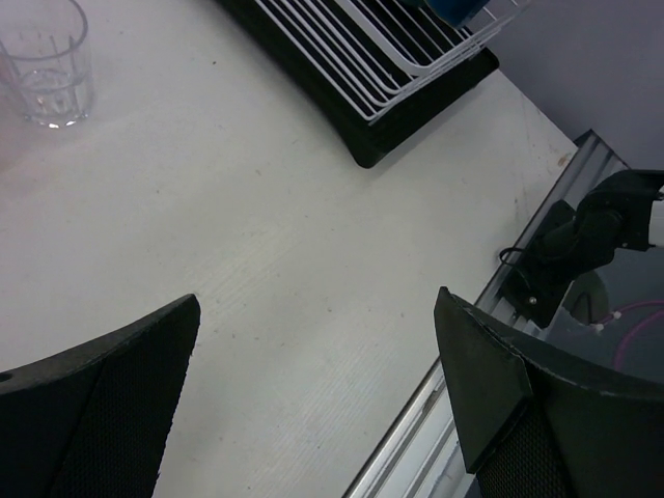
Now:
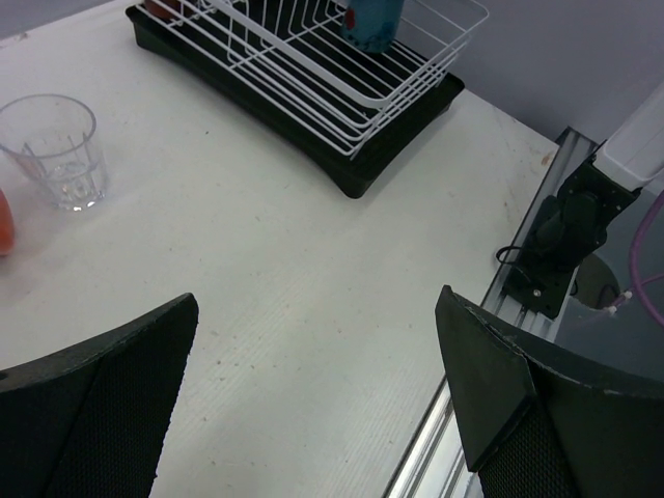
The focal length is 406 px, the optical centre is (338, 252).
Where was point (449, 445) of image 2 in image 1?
[423, 443]
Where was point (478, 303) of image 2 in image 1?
[473, 301]
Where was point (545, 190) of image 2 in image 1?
[556, 193]
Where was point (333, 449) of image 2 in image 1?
[306, 433]
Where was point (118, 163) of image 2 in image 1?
[108, 80]
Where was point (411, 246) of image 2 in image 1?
[416, 230]
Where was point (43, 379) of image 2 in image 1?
on the gripper
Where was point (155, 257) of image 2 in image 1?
[139, 198]
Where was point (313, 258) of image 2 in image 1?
[313, 227]
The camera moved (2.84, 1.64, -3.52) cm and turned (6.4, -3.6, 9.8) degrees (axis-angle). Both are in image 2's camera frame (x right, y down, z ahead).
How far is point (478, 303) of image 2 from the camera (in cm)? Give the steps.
Same point in image 1: (473, 301)
Lens distortion: small
With the camera's turn undone = (473, 301) rotated by (-6.4, 3.6, -9.8) degrees = (515, 322)
Shift in x = 515 - 478 = 37 px
Pixels from centre = 515 - 338 = 177 px
Depth = (focal length * move right - pixels from centre * move ahead) / shift = (406 * 2.84 - 177 * (-3.52)) / 37 = (1153.04 - (-623.04)) / 37 = 1776.08 / 37 = 48.0 cm
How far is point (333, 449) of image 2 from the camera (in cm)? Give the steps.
Same point in image 1: (306, 433)
Lens distortion: small
With the camera's turn undone = (306, 433) rotated by (-6.4, 3.6, -9.8) degrees = (367, 491)
Shift in y = 491 - 449 = 42 px
Pixels from centre = 491 - 252 = 239 px
Depth = (focal length * move down - pixels from centre * move ahead) / shift = (406 * 1.64 - 239 * (-3.52)) / 42 = (665.84 - (-841.28)) / 42 = 1507.12 / 42 = 35.9 cm
